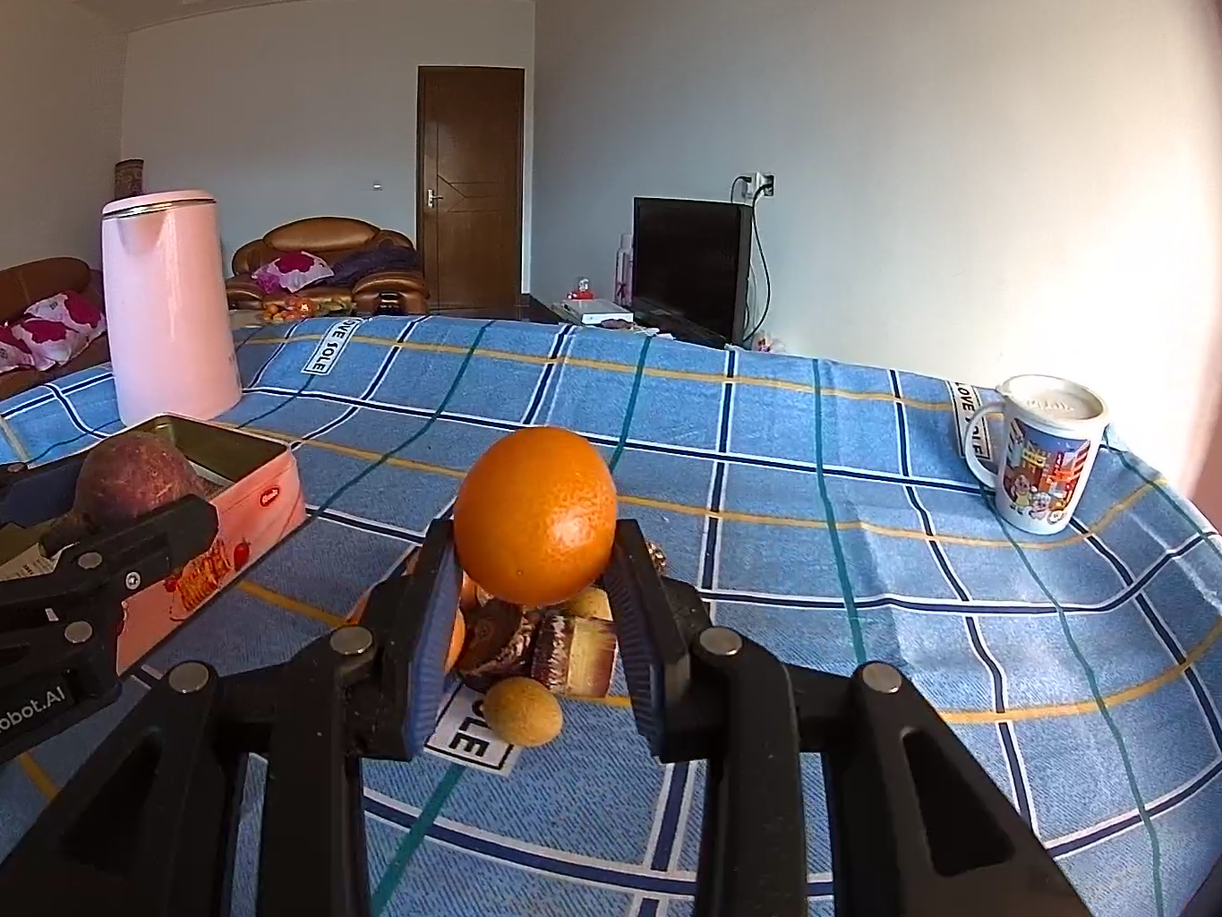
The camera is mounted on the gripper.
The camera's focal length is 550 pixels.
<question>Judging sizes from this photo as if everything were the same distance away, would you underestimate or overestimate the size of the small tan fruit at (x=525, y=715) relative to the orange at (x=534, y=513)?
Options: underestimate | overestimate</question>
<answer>underestimate</answer>
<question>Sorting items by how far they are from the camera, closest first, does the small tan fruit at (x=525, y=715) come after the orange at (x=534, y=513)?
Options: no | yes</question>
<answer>yes</answer>
